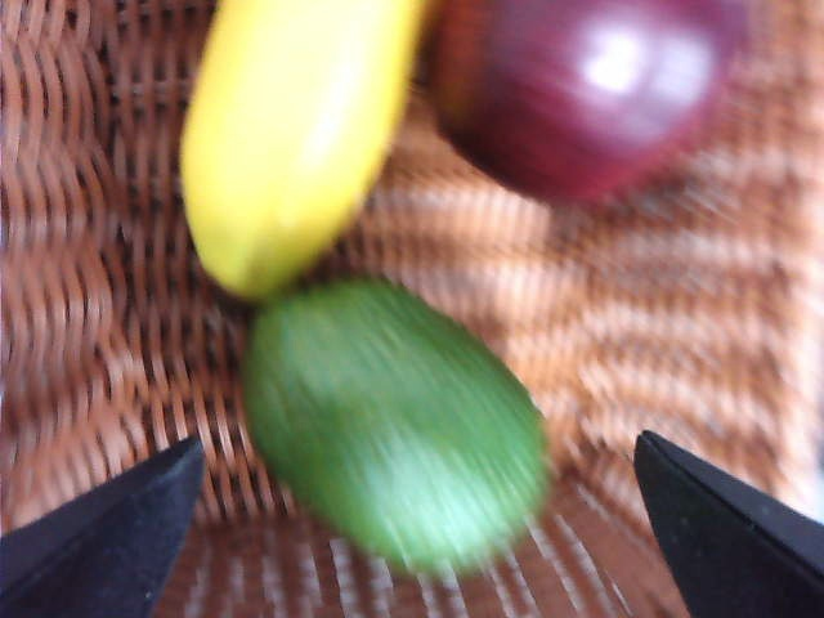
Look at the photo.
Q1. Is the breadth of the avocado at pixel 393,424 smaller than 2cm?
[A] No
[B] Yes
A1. A

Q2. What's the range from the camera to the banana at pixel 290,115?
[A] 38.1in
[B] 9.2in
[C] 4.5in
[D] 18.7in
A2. C

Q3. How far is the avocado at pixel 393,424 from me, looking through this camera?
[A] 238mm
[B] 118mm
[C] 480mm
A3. B

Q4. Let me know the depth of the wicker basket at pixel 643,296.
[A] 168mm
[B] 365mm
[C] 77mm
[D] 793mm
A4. A

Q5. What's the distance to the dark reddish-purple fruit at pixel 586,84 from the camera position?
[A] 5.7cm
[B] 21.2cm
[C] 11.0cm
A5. C

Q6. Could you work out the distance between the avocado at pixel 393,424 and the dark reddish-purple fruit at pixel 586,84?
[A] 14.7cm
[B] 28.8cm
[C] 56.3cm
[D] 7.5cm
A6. D

